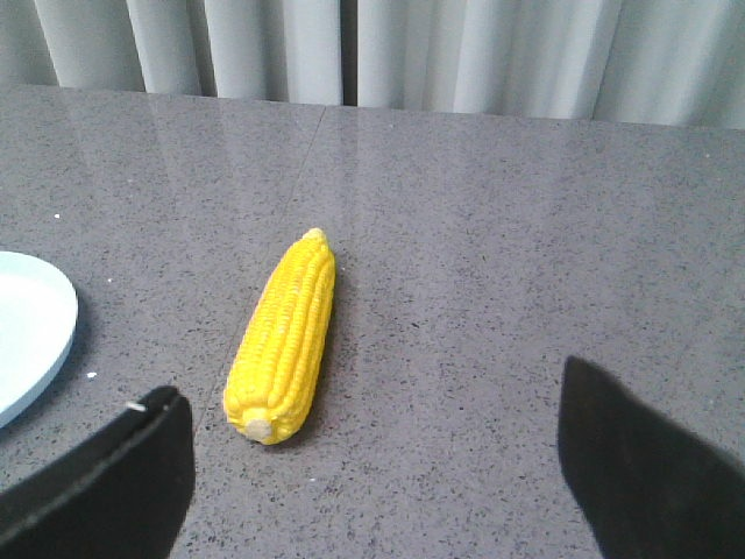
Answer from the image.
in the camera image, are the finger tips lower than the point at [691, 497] no
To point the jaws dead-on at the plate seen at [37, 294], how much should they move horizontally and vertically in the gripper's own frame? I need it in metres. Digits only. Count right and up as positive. (-0.240, -0.092)
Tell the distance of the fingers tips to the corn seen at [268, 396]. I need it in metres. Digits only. 0.199
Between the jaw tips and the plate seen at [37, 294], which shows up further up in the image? the plate seen at [37, 294]
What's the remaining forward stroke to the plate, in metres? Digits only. 0.277
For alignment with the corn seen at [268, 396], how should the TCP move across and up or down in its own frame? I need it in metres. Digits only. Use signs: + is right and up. (-0.057, -0.100)
